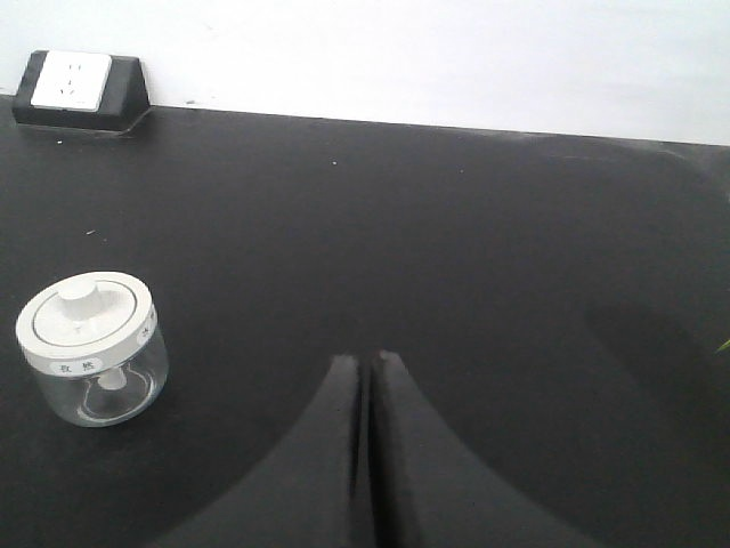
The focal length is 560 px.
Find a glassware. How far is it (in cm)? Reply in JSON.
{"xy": [91, 348], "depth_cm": 33.6}
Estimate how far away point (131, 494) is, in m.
0.351
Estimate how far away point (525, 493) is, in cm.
36.0
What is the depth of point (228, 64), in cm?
76.9
